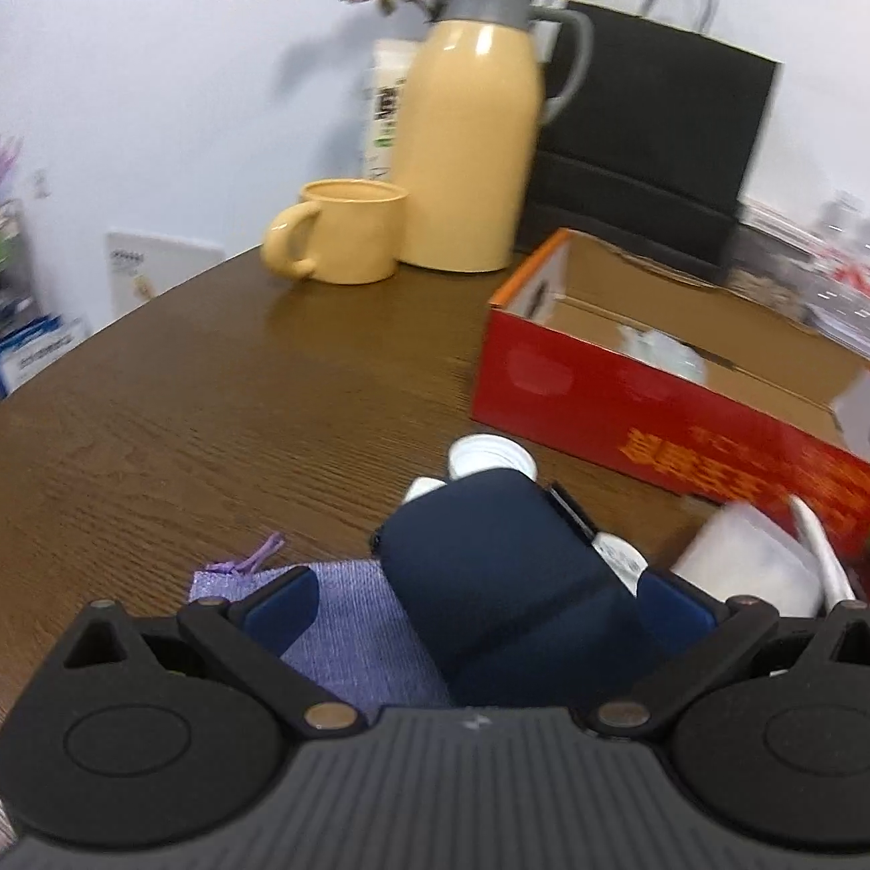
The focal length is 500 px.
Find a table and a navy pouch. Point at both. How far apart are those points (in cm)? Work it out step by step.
Table: pixel (181, 415), depth ~ 24.5 cm
Navy pouch: pixel (494, 569), depth ~ 16.5 cm
Offset in the image plane ~ 18.2 cm
Depth offset = 24.5 - 16.5 = 8.0 cm
Straight-line distance = sqrt(offset in the image plane**2 + depth offset**2) = sqrt(18.2**2 + 8.0**2) = 19.9 cm
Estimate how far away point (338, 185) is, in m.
0.418
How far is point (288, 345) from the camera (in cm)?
31.8
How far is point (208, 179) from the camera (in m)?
0.748
